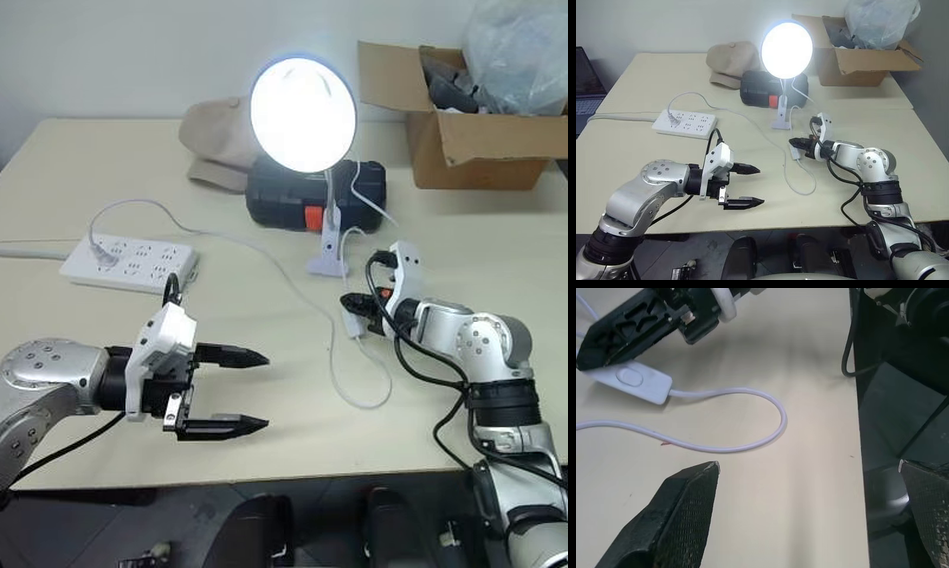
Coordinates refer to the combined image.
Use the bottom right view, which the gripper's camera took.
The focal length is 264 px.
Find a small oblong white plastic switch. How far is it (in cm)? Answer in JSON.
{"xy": [632, 380], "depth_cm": 20.5}
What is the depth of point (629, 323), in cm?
18.4
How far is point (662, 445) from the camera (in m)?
0.201
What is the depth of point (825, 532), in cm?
18.7
